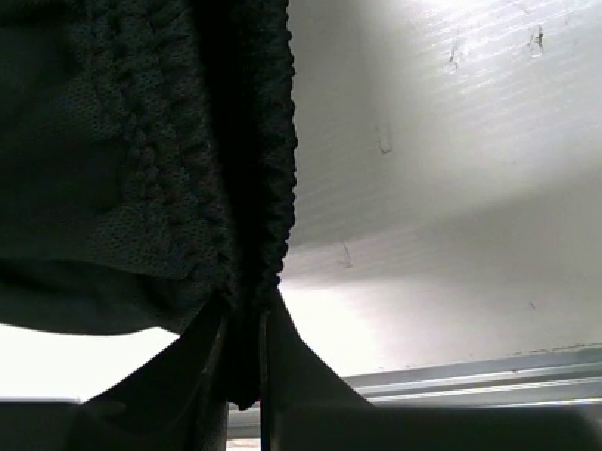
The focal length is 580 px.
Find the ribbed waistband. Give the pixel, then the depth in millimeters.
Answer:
(198,93), 151 millimeters

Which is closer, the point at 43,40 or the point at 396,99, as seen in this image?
the point at 396,99

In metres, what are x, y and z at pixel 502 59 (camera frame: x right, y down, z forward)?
(0.055, -0.045, 0.161)

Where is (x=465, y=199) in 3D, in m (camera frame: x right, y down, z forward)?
(0.052, -0.008, 0.185)

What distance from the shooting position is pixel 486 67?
0.163 m

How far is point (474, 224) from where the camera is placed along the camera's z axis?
0.620 feet

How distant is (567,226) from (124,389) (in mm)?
146

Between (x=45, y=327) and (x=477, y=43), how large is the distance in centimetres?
22.5

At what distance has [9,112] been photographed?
21.7cm

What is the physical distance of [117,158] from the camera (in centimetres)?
20.1

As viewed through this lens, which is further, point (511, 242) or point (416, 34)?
point (511, 242)

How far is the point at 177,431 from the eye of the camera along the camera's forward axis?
6.1 centimetres

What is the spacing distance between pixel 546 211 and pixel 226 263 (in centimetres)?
9.9

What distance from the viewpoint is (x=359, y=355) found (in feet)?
0.773

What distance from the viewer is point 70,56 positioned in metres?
0.195

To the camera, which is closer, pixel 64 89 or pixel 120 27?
pixel 120 27

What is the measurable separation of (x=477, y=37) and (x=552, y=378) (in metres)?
0.125

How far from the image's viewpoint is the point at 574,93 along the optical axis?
6.26 inches
